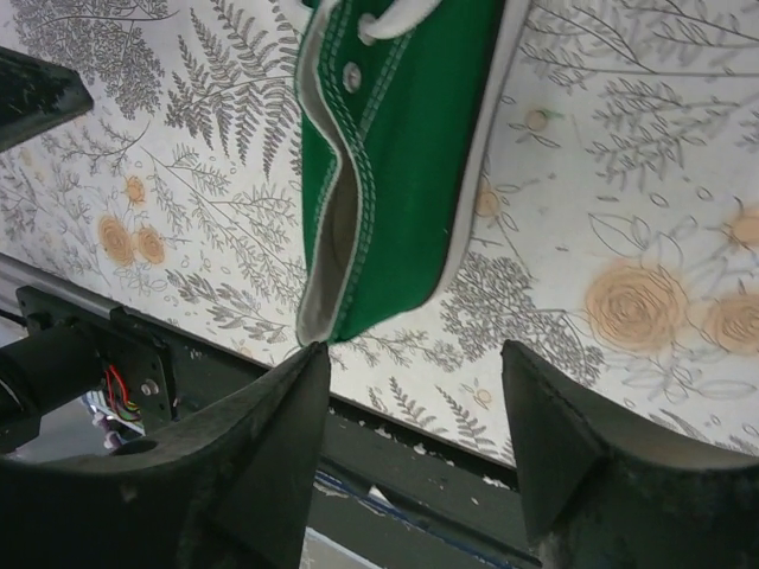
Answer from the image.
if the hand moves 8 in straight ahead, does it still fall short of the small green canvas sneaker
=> no
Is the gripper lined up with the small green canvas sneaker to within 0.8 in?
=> no
